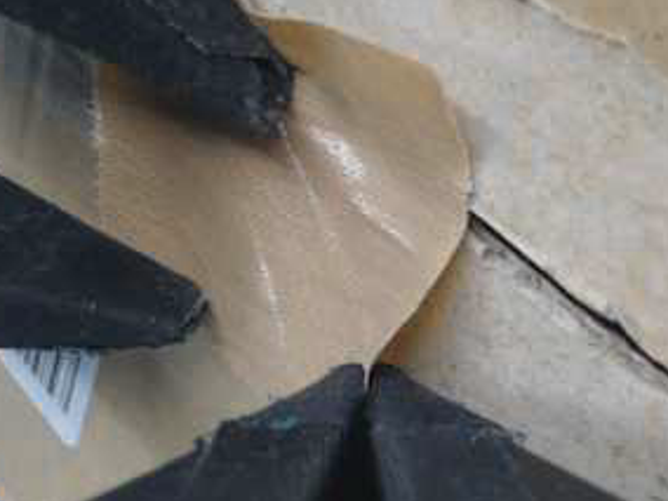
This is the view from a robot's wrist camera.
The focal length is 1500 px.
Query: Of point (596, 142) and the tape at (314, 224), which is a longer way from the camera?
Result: tape at (314, 224)
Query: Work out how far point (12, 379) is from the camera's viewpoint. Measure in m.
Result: 0.229
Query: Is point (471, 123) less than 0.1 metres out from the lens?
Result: nope
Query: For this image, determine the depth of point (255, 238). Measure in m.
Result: 0.167
